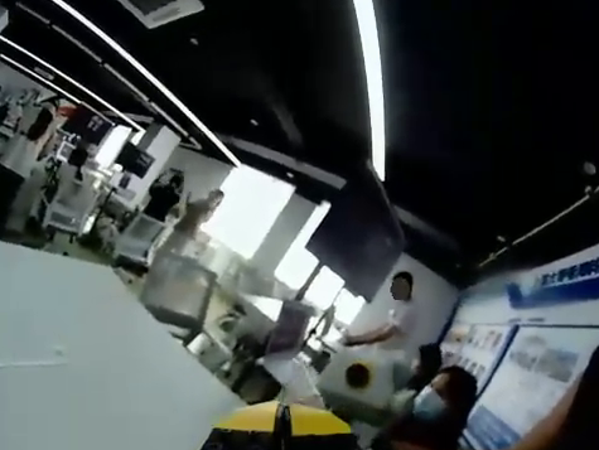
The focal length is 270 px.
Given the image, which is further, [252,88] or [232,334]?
[252,88]

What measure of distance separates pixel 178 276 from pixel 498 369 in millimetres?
2537

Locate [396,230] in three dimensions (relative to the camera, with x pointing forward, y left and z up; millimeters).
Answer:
(1119, -423, -10)

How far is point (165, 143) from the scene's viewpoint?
18.646ft

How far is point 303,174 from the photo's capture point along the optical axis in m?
4.92

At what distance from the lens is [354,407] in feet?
0.64

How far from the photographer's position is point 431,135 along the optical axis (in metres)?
2.31

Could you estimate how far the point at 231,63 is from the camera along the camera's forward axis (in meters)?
2.76

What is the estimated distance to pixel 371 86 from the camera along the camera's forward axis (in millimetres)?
1624

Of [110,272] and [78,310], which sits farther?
[110,272]

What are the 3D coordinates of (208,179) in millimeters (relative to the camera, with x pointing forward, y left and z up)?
(5881, 2053, 1105)

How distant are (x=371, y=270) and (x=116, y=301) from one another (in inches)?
39.81

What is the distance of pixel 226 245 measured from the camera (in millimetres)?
5204

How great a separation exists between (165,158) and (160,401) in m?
6.48

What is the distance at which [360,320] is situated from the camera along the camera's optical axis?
4.03 m

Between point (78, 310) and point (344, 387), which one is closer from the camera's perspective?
point (344, 387)

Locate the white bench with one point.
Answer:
[30, 403]

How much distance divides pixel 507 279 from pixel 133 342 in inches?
141.28
